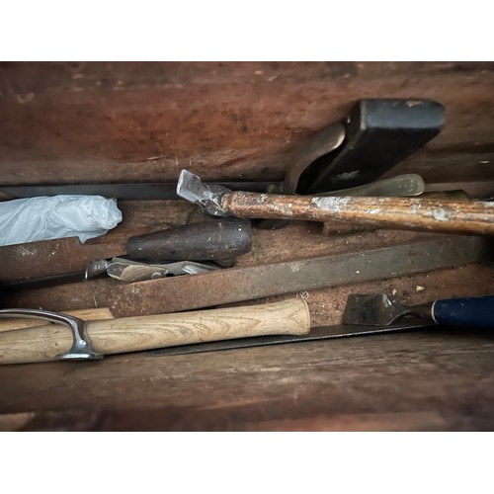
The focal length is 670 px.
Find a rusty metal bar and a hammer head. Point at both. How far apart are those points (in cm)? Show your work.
Rusty metal bar: pixel (292, 277), depth ≈ 64.9 cm
Hammer head: pixel (201, 194), depth ≈ 61.2 cm
Gap across the image ≈ 11.7 cm
Depth gap = 64.9 - 61.2 = 3.7 cm
Straight-line distance = sqrt(gap across the image^2 + depth gap^2) = sqrt(11.7^2 + 3.7^2) = 12.3 cm
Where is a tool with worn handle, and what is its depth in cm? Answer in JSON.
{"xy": [194, 242], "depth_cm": 63.7}
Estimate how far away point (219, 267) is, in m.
0.667
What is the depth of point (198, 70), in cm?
50.0
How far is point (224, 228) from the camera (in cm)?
63.0
